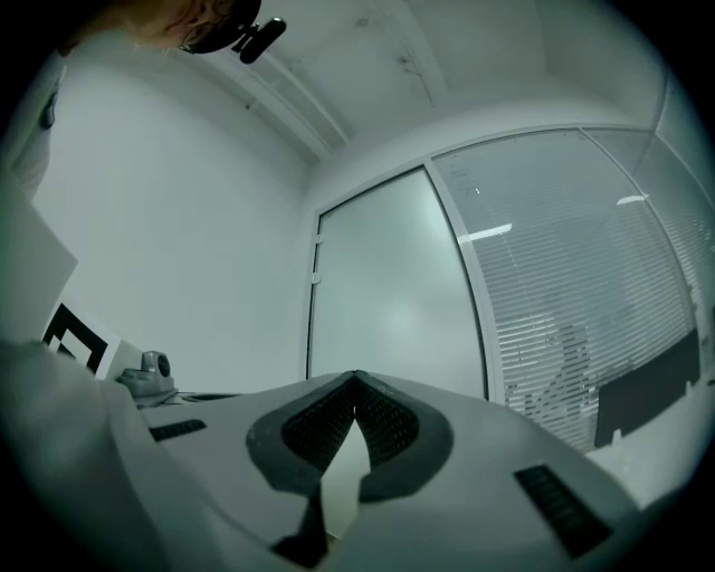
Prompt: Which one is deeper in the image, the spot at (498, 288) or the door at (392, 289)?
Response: the door at (392, 289)

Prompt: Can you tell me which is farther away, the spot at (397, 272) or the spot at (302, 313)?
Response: the spot at (302, 313)

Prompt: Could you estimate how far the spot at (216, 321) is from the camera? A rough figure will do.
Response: 77cm

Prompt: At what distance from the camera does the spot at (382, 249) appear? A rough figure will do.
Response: 92cm

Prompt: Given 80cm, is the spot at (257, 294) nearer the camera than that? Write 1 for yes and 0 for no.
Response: 0

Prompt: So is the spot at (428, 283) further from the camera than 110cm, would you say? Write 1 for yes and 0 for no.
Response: 0

